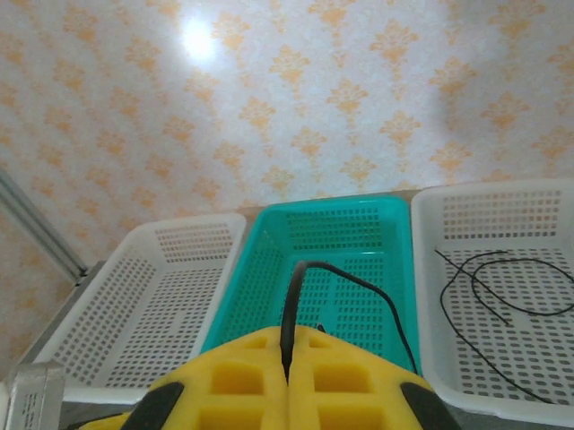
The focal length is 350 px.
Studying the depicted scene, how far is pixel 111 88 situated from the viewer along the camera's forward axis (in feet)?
1.85

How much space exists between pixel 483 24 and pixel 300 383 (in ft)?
1.67

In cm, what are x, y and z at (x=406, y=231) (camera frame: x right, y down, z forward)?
(17.2, 2.9, 51.9)

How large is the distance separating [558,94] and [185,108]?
53.9 centimetres

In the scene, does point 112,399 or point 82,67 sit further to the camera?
point 82,67

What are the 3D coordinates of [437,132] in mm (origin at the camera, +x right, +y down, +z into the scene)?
(221, -121, 526)

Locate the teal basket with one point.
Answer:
[260, 269]

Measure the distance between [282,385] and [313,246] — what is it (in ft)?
2.00

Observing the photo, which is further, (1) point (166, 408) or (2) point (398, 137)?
(2) point (398, 137)

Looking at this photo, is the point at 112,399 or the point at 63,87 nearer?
the point at 112,399

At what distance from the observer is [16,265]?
2.443 feet

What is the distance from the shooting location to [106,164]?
2.183 ft

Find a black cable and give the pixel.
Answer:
(288,309)

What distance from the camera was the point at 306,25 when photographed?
462 mm

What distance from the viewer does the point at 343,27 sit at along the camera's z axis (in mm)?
456

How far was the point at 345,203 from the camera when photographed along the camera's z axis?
0.61 m

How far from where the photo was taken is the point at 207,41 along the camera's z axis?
494mm

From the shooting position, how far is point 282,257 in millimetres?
663

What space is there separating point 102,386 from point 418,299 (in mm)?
508
